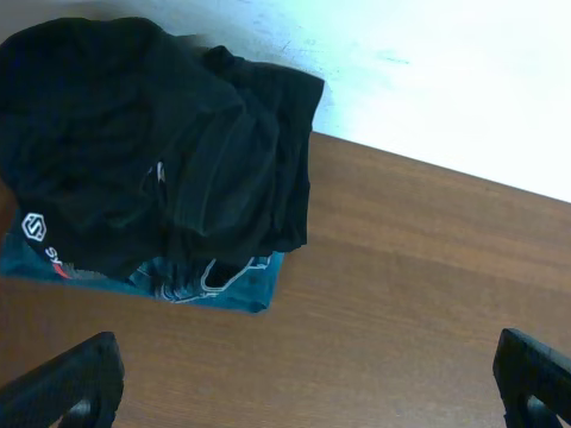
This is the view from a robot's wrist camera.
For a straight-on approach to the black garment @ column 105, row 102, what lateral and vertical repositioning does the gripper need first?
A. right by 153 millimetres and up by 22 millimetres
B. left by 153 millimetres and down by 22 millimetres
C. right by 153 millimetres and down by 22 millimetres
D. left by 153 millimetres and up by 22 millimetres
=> D. left by 153 millimetres and up by 22 millimetres
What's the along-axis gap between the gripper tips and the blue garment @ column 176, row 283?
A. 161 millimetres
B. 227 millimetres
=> B. 227 millimetres
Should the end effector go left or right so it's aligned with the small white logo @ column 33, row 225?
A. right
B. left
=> B. left
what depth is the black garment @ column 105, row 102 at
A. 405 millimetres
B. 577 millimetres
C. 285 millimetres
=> C. 285 millimetres
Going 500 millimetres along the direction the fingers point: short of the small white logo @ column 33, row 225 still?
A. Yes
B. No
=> B. No
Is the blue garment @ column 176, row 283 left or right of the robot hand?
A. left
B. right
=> A. left
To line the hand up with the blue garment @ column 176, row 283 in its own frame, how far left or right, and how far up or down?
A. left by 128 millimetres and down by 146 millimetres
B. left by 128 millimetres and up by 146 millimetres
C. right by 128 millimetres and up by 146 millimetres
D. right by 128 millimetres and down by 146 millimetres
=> A. left by 128 millimetres and down by 146 millimetres
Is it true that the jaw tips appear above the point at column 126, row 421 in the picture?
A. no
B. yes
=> B. yes
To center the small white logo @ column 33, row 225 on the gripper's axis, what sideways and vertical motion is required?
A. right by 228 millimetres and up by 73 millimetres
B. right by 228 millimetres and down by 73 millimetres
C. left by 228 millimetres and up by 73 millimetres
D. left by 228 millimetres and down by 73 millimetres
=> D. left by 228 millimetres and down by 73 millimetres
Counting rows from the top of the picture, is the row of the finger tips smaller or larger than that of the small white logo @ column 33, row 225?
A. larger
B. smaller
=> A. larger
